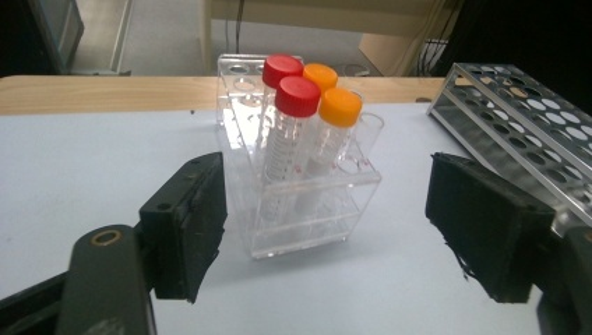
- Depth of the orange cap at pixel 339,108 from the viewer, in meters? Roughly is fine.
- 0.15 m
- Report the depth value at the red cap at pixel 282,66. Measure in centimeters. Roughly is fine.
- 16 cm
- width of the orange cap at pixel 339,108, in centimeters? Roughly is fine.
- 2 cm
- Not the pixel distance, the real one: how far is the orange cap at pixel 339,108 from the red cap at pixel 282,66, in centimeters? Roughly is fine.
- 4 cm
